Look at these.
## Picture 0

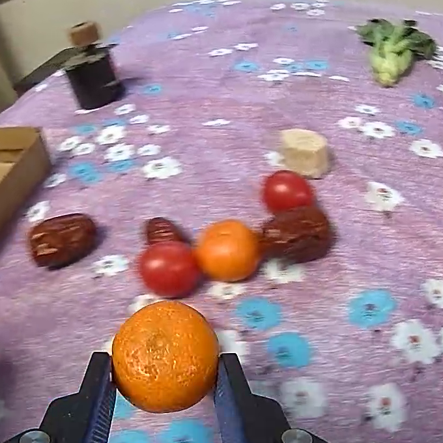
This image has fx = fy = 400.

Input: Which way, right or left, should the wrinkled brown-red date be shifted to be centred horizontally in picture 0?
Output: right
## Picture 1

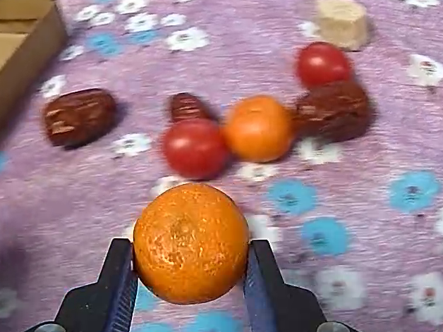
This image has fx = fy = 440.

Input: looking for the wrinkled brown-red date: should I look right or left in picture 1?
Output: left
